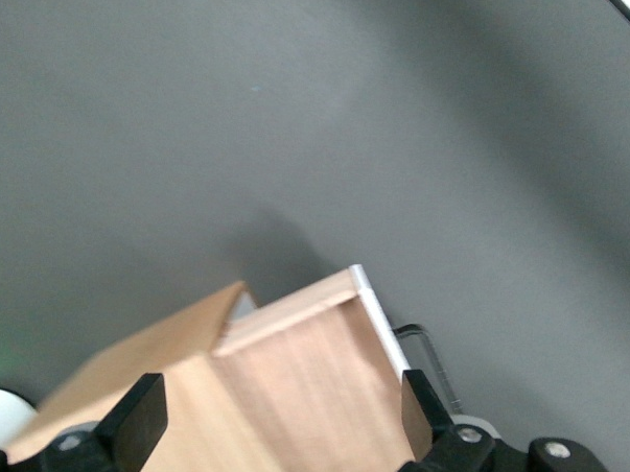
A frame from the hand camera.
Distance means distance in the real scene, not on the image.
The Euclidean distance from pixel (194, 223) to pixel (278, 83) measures 0.216 m.
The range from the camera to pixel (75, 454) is 0.098 m.
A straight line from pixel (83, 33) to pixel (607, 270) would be 0.754 m long.
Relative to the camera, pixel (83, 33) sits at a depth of 0.502 m.
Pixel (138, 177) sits 0.541 m from the camera.
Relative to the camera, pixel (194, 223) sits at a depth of 0.553 m.
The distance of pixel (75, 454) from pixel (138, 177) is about 0.495 m.
